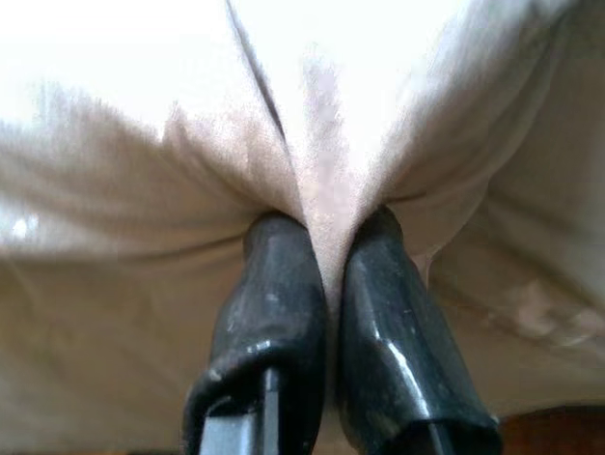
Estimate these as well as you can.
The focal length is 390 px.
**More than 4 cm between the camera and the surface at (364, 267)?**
yes

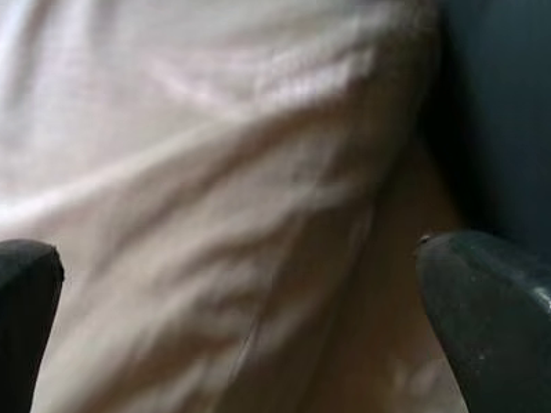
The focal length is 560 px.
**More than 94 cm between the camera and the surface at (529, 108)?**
no

